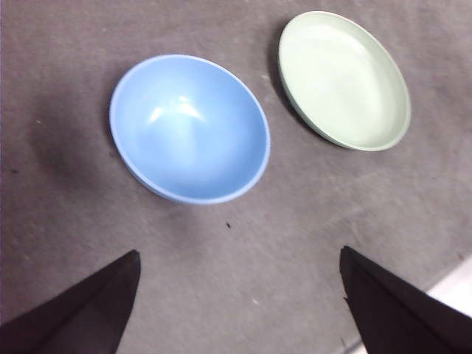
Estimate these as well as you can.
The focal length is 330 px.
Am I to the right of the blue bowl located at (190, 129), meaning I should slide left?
Yes
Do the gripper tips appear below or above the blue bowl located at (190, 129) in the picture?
Below
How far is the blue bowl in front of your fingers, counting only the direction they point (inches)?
8.7 inches
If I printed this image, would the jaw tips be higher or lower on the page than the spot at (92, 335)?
Higher
